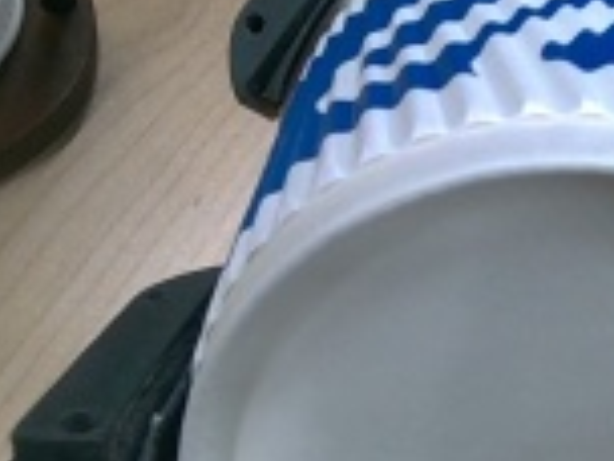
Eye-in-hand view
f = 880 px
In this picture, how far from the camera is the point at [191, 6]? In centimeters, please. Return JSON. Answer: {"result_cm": 26.4}
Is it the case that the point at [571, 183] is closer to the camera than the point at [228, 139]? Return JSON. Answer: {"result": true}
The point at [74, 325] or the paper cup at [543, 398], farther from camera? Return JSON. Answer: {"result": "point at [74, 325]"}
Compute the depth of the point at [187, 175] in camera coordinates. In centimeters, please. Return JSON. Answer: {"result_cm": 23.2}
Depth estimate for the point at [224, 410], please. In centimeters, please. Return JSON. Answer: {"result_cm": 7.0}
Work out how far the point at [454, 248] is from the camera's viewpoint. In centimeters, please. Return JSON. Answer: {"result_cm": 6.3}
